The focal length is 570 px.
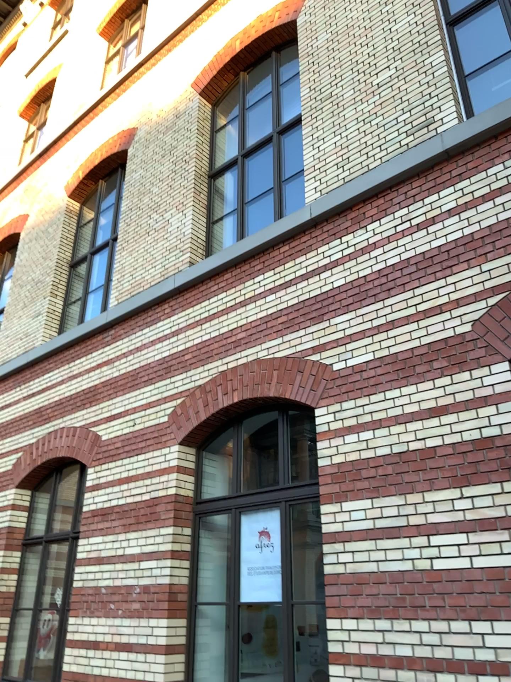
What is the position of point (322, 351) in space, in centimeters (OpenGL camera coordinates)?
(57, -15, -479)

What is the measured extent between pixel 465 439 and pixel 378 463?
2.19 feet

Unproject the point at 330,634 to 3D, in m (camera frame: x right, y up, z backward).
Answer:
(0.53, -2.12, -3.99)

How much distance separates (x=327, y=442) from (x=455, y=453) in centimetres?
106

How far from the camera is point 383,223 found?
189 inches

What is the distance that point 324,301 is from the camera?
494 centimetres

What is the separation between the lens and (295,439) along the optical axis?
4.97m

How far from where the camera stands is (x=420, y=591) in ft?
11.8

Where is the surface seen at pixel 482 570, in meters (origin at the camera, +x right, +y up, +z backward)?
(1.37, -1.42, -3.41)

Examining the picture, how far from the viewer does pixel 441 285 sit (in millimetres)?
4254

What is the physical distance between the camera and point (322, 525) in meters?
4.26

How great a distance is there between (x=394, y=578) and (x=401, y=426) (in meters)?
1.02

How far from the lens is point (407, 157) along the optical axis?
4.83m

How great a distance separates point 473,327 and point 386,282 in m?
0.89

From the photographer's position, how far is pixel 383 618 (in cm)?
372

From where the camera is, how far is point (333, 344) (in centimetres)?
475

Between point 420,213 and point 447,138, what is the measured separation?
0.65 metres
